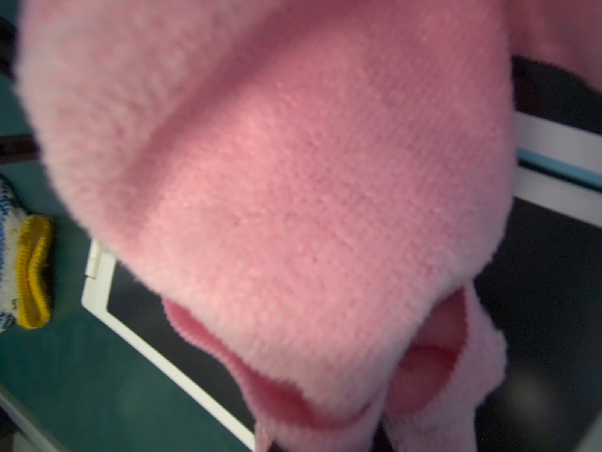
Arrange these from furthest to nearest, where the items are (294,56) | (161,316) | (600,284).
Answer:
1. (161,316)
2. (600,284)
3. (294,56)

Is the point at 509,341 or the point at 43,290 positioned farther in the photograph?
the point at 43,290

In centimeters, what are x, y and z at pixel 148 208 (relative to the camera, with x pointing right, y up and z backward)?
(-2.9, 0.3, -5.1)

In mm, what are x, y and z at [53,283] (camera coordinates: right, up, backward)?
(-173, -38, -189)

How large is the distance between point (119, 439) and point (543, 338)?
24.0 centimetres

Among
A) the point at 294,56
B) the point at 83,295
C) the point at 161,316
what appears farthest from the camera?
the point at 83,295

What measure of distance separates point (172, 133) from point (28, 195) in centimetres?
22.0

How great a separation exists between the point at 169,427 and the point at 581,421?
187 mm

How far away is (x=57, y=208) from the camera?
178mm

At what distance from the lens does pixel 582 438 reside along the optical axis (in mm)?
72

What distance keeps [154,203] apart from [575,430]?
0.130 m

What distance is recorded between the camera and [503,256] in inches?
3.00

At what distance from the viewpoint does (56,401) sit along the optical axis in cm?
20.4

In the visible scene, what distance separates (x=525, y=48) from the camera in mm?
61

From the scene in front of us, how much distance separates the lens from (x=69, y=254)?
0.178 m

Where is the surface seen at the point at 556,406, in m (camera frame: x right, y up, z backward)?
(0.079, -0.052, -0.074)

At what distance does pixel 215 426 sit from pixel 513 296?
0.149m

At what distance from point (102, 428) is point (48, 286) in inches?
3.91

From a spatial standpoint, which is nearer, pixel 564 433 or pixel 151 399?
pixel 564 433

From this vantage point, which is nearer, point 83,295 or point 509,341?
point 509,341

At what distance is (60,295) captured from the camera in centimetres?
18.7

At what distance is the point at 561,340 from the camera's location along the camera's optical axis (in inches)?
2.85

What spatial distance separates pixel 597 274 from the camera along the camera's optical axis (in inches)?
2.65
